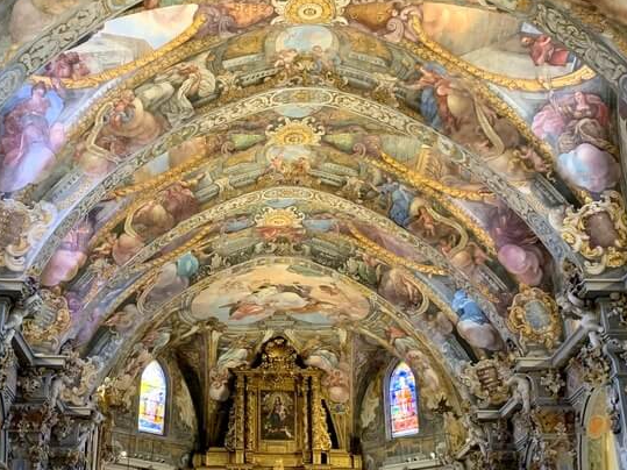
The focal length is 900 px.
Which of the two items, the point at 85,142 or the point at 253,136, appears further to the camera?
the point at 253,136

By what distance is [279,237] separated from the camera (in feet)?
81.4

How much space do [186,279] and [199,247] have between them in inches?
61.1

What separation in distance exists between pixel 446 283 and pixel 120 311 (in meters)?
8.22

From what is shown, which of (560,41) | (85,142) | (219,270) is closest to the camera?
(560,41)

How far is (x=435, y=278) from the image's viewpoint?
22.9 meters

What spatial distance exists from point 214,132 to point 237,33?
303 centimetres

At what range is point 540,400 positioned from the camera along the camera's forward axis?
18.7m

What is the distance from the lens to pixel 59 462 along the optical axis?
1956 cm

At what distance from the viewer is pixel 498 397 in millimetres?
22398

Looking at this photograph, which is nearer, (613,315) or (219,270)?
(613,315)

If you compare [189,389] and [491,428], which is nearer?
[491,428]

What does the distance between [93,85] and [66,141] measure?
1158 millimetres

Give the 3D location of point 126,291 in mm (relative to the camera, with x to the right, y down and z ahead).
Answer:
(-4594, 1382, 21909)

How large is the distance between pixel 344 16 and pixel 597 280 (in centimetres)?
629

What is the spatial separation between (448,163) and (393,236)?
3817 mm

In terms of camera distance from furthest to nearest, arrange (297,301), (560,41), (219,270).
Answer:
(297,301)
(219,270)
(560,41)

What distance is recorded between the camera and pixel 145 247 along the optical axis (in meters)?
21.0

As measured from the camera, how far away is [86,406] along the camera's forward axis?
20.5 metres

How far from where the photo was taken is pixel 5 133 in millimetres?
15269

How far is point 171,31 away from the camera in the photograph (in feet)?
51.2

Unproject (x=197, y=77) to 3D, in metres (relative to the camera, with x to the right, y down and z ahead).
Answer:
(-2.18, -2.95, 16.87)

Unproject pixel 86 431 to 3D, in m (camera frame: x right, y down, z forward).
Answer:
(-5.33, 4.60, 20.90)
